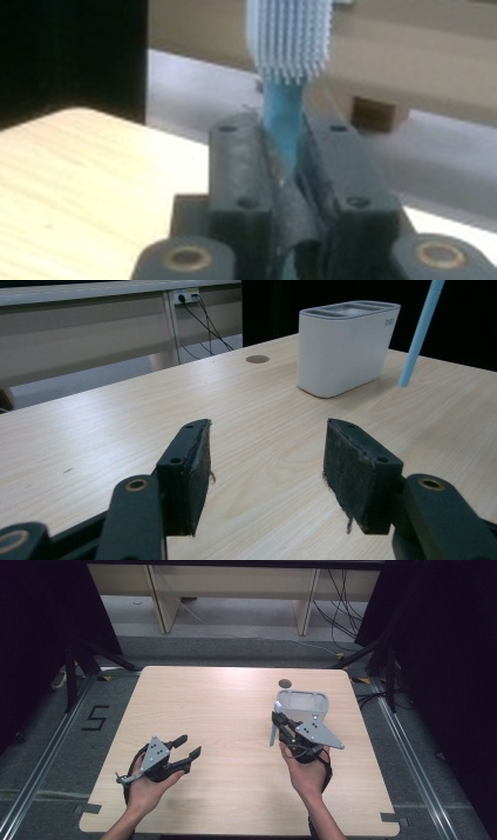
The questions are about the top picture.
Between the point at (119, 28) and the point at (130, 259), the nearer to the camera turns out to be the point at (130, 259).
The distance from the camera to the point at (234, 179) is 0.09 m.
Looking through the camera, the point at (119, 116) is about 1.55 m away.
